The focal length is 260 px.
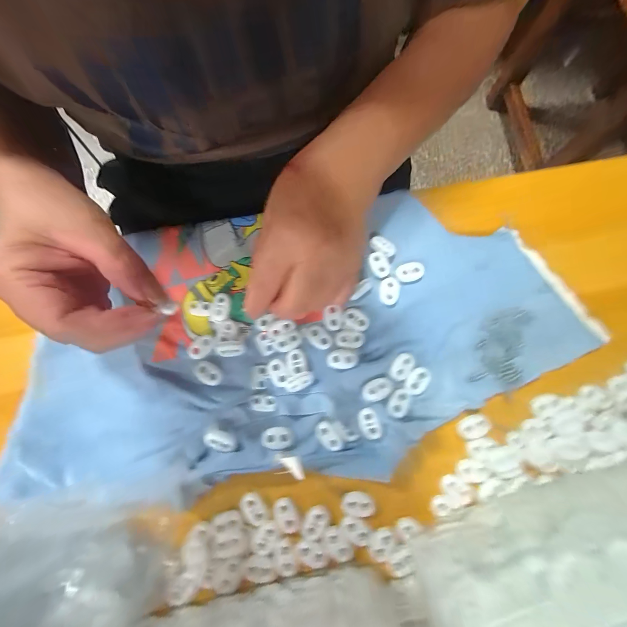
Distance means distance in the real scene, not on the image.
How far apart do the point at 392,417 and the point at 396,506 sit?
0.209 ft

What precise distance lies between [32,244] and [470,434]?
299 millimetres

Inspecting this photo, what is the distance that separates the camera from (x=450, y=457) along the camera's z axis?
7.60 inches

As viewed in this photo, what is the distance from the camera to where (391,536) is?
18.5 centimetres

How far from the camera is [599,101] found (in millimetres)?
874

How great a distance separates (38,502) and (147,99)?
0.914 ft

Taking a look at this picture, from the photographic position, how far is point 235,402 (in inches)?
7.96

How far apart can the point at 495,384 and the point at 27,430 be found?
346mm

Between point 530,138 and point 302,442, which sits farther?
point 530,138

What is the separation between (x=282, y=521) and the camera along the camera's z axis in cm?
18.6

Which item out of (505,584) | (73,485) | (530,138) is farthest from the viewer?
(530,138)

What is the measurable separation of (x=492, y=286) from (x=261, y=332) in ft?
0.63

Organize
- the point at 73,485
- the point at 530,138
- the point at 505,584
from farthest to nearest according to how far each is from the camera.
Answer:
the point at 530,138 > the point at 73,485 > the point at 505,584

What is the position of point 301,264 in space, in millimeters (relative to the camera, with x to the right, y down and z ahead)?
(-7, -30, 161)

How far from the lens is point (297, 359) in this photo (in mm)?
206

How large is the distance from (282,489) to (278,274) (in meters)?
0.15

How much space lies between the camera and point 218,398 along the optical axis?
20.2 cm

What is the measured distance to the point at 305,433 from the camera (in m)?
0.20

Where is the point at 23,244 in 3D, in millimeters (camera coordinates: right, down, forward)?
(-154, -37, 140)

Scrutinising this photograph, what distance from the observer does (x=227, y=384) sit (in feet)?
0.68

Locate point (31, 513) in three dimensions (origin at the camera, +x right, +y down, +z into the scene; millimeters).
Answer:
(-185, 131, 173)

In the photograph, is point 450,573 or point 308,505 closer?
point 450,573
